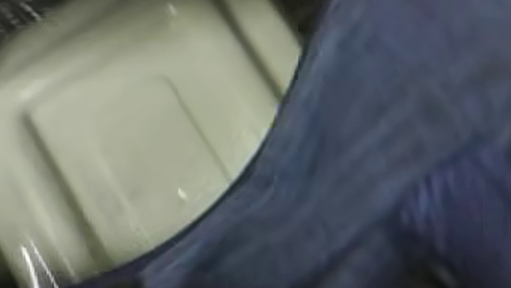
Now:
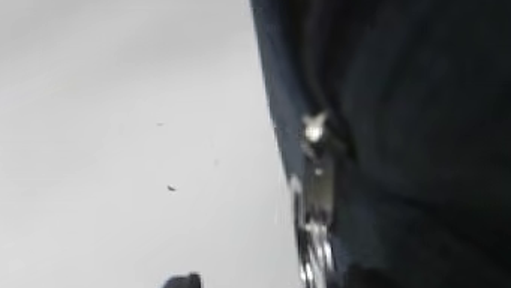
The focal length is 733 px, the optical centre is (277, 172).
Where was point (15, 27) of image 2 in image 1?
out of view
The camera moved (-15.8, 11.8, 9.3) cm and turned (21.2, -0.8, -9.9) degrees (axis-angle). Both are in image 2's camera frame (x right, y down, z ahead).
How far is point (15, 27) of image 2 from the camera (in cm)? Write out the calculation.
In image 1: out of view, so can't triangulate
Depth ~ 26.4 cm
